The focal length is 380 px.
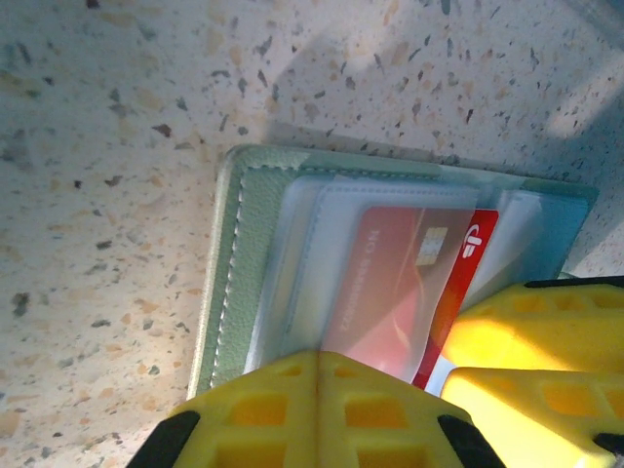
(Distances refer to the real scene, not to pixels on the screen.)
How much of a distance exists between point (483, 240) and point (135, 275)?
9.5cm

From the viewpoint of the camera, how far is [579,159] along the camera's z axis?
0.471ft

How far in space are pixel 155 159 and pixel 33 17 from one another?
0.075ft

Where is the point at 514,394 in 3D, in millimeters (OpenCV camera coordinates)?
(51, 41, 95)

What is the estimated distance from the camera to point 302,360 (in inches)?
3.29

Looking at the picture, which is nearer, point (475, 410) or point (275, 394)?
point (275, 394)

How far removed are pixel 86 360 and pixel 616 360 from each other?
5.61 inches

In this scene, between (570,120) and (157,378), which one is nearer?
(157,378)

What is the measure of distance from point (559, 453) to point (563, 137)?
0.100 m

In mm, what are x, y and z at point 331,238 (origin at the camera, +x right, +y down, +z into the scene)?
(4, 1, 82)

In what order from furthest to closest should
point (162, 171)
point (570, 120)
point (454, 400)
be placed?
point (570, 120)
point (454, 400)
point (162, 171)

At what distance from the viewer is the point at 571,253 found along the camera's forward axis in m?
0.182

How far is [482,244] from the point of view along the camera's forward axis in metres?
0.114

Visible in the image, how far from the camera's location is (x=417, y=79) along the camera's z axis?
0.275 feet

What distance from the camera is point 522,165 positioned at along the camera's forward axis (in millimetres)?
123

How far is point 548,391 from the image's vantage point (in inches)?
3.77

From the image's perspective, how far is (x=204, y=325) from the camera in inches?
3.10

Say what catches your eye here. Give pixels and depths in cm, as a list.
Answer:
- flat grey-green bifold card holder (243, 253): 7.5 cm
